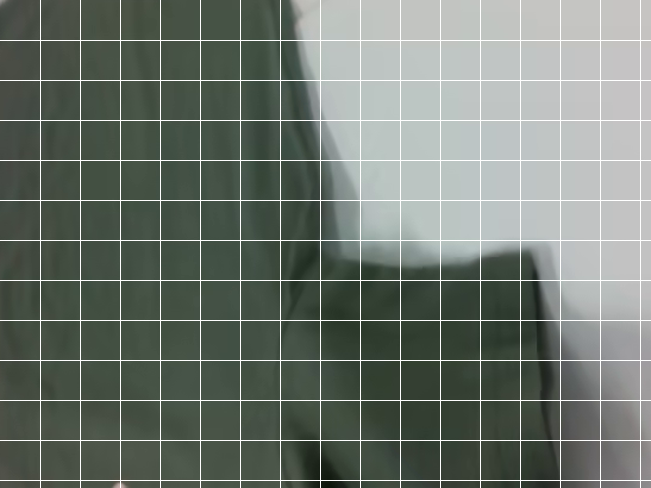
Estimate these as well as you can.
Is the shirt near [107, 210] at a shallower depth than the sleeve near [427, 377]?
No
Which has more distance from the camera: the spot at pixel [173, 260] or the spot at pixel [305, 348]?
The spot at pixel [173, 260]
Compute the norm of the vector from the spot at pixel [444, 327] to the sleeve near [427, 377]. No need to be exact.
Approximately 0.02 m
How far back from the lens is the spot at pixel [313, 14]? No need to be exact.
Approximately 0.39 m
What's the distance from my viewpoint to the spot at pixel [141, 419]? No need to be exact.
Approximately 0.40 m
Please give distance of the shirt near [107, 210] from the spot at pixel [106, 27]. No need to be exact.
Approximately 0.16 m
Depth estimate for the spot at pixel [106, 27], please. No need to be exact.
Approximately 0.55 m
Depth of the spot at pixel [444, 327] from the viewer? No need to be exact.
Approximately 0.29 m
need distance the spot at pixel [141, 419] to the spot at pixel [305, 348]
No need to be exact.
Approximately 0.13 m
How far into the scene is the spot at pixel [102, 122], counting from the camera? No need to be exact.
Approximately 0.52 m
